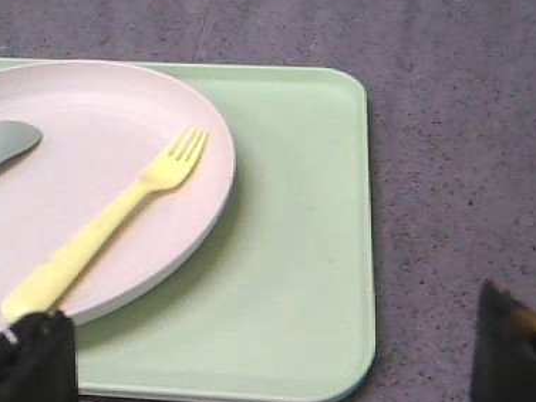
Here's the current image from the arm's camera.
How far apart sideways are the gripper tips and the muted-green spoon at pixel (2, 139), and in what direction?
161 mm to the left
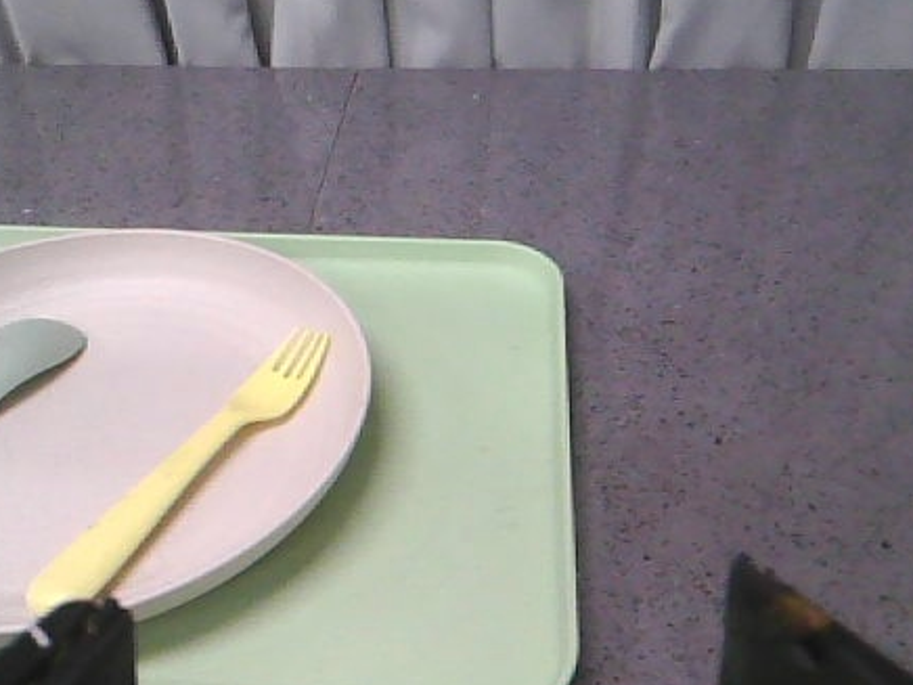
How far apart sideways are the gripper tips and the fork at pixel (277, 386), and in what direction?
55 mm to the left
